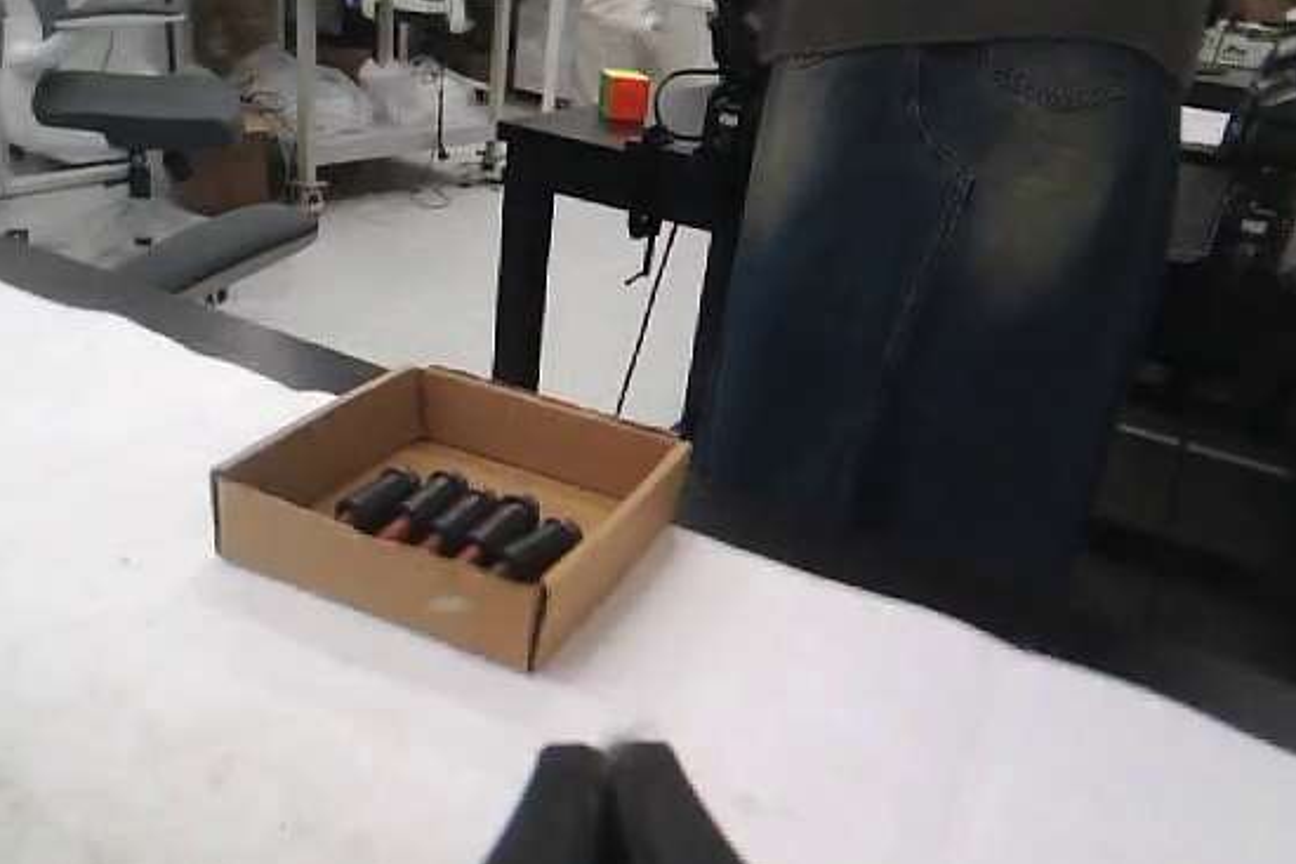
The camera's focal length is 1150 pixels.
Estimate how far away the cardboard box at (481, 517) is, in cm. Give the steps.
Actual size ≈ 17.0 cm
Endpoints: (253, 447), (634, 564)
Size in pixels = √((634 − 253)² + (564 − 447)²) = 399 px
Depth = focal length × actual size ÷ size in pixels = 1150 × 17.0 ÷ 399 = 49.0 cm
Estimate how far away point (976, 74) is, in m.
0.92
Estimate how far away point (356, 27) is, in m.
3.85
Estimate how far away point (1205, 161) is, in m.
1.10
